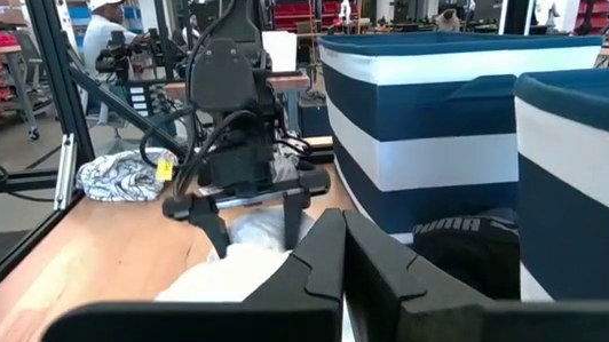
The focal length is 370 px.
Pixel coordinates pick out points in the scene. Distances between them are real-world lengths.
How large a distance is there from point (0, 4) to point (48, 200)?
5.064 metres

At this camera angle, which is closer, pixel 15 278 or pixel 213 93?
pixel 213 93

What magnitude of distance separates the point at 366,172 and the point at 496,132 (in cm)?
16.0

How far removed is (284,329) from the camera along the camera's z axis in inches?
1.32

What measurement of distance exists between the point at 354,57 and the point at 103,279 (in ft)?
1.349

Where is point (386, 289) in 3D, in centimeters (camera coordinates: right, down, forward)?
(1.4, 2.1, 6.5)

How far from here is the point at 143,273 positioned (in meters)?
0.471

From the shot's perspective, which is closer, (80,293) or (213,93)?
(213,93)

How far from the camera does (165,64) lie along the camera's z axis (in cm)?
232.6

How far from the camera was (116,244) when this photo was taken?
0.541m

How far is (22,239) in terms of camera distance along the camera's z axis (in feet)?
1.826

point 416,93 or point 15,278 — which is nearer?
point 416,93

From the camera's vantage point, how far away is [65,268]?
49.1 cm

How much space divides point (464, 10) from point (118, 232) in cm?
477.6

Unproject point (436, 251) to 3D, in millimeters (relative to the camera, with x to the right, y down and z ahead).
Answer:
(129, 78, 362)

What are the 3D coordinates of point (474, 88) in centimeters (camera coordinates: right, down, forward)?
(18.1, -8.8, 39.2)

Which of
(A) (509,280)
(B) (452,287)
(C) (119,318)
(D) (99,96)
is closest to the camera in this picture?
(C) (119,318)

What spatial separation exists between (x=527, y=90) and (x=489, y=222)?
0.738ft

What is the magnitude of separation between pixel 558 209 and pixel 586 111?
54 millimetres

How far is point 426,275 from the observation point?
0.067 metres

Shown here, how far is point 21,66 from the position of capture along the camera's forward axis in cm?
379.4

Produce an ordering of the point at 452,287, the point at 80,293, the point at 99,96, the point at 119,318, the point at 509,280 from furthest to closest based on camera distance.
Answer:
the point at 99,96 → the point at 80,293 → the point at 509,280 → the point at 452,287 → the point at 119,318

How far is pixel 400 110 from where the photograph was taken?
15.80 inches
